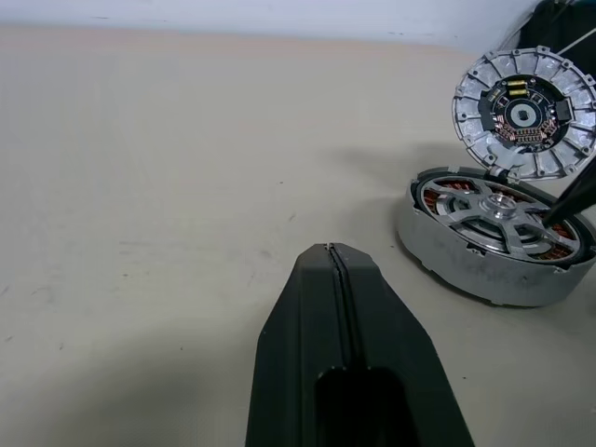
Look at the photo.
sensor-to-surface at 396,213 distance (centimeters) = 23
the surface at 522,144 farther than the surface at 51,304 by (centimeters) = 6
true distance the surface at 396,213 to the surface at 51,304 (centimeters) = 19
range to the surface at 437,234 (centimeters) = 18
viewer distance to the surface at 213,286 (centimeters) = 16
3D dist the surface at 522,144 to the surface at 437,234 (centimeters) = 8
